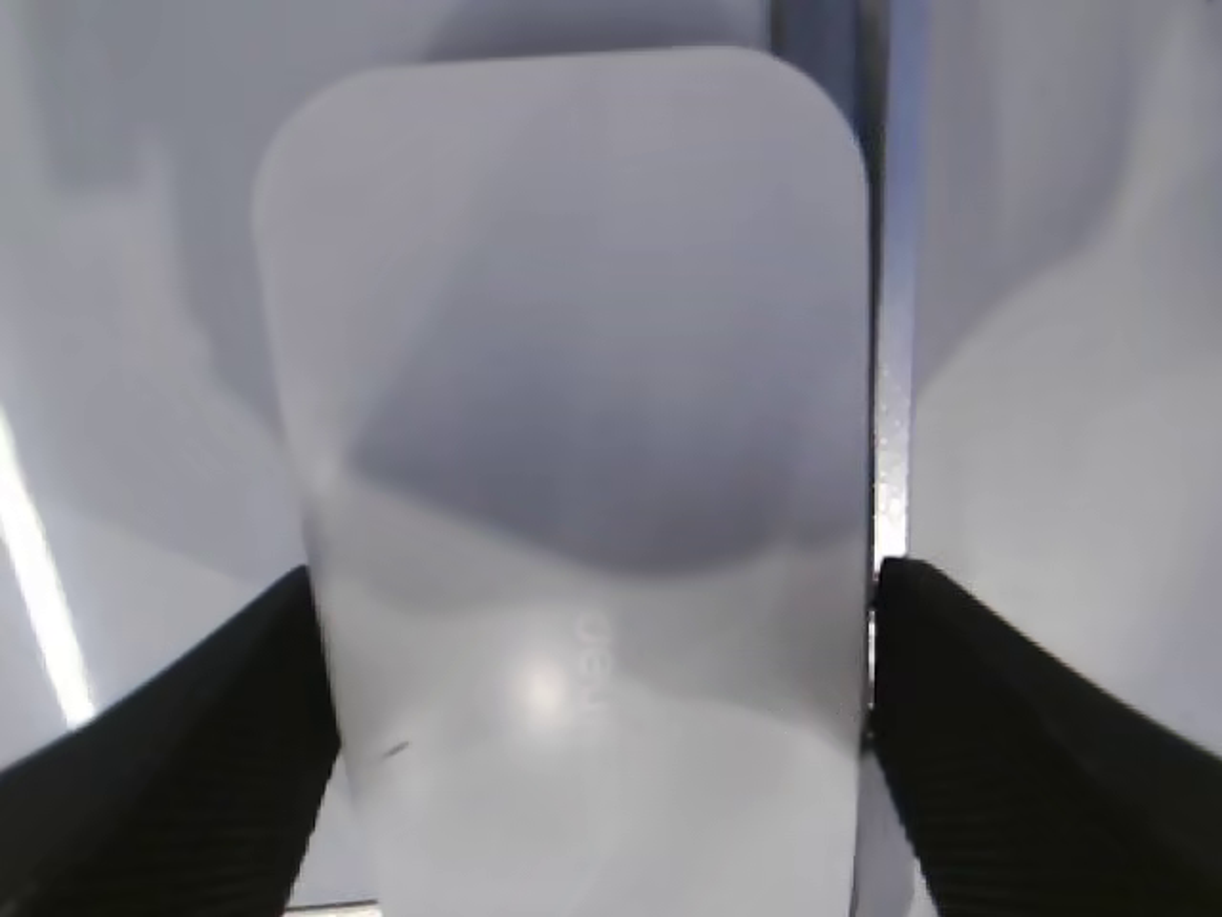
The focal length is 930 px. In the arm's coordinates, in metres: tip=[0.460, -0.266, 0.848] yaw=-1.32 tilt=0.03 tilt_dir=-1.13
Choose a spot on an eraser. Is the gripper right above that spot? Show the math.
Eraser: pixel (575, 480)
Where the gripper would land: (606, 620)
Gap right in the picture ≈ -0.004 m
Gap up in the picture ≈ 0.026 m
Picture right, in the arm's axes = (cos(yaw), sin(yaw)) = (cos(-1.32), sin(-1.32)) = (0.248, -0.969)
Picture up, in the arm's axes = (-sin(yaw), cos(yaw)) = (0.969, 0.248)
Move = gap right × picture right + gap up × picture up = -0.004 × (0.248, -0.969) + 0.026 × (0.969, 0.248) = (0.024, 0.010) m
Goal = tip + move = (0.460, -0.266) + (0.024, 0.010) = (0.484, -0.256) m
Length of the move = √(0.024² + 0.010²) = 0.026 m
Lined up (within 0.02 m)? 0.026 ≥ 0.02, so no
